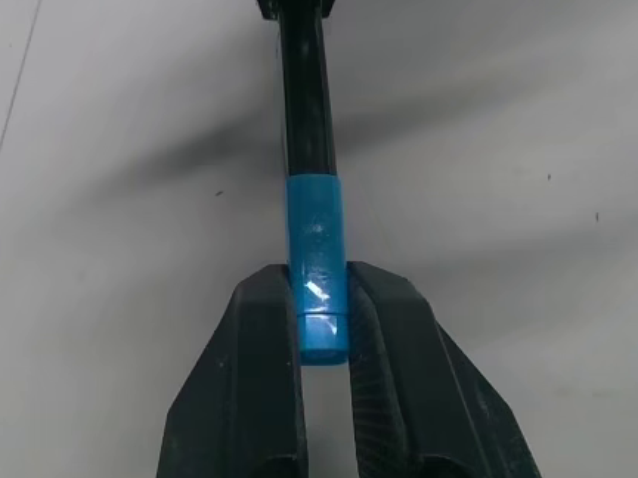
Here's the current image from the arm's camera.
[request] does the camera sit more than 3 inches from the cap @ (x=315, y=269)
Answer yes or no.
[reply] yes
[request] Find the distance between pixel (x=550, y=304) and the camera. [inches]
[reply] about 5.6 inches
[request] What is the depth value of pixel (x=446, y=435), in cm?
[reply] about 6.3 centimetres
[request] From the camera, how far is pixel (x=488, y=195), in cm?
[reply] about 15.9 centimetres
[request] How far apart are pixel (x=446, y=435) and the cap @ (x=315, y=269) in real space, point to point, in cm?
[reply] about 4.3 centimetres
